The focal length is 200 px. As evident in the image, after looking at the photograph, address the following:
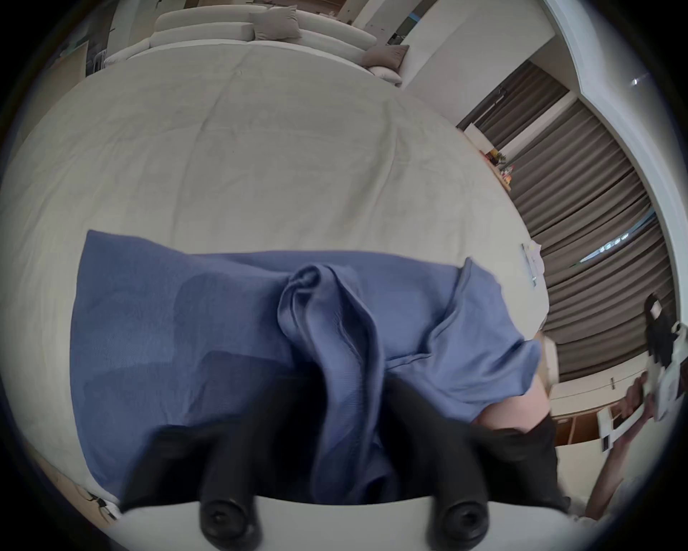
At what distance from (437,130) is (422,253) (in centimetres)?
57.4

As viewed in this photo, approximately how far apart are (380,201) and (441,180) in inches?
7.35

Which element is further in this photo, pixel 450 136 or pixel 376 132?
pixel 450 136

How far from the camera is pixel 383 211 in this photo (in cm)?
19.3

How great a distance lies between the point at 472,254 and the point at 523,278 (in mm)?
306

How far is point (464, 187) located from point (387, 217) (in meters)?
0.30

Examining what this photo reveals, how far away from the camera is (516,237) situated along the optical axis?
480 mm

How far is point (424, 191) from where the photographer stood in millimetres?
249

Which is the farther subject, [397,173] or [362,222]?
[397,173]

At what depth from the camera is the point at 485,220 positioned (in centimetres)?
34.8

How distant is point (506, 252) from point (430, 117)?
59.2 cm

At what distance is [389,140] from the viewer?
0.27 metres

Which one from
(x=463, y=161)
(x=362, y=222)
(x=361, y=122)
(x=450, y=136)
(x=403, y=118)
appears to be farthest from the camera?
(x=450, y=136)

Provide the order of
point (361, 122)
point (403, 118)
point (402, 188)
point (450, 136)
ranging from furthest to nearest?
1. point (450, 136)
2. point (403, 118)
3. point (361, 122)
4. point (402, 188)

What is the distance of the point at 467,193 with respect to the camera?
34.8 centimetres

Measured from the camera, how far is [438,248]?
0.22 m

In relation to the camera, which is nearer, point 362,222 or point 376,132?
point 362,222

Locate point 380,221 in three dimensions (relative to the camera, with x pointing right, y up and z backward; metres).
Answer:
(0.034, 0.052, -0.186)

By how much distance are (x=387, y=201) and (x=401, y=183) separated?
0.05 meters

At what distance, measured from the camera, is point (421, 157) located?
0.979ft

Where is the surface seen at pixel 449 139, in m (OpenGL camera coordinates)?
(0.356, 0.465, -0.527)

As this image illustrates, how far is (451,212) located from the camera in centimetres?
26.9

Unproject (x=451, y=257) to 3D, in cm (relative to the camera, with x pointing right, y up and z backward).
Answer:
(12.9, 2.3, -22.3)
